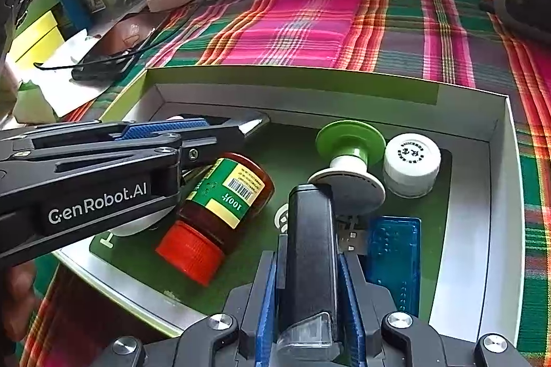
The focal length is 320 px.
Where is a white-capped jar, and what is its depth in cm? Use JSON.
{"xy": [413, 163], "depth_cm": 13.7}
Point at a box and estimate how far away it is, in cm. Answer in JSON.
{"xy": [502, 197], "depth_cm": 12.2}
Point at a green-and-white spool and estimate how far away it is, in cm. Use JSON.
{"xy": [348, 161], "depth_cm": 13.3}
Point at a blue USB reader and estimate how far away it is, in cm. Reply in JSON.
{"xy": [392, 253], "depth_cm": 11.9}
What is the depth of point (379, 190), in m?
0.127
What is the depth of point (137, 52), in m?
0.295
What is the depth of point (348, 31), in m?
0.259
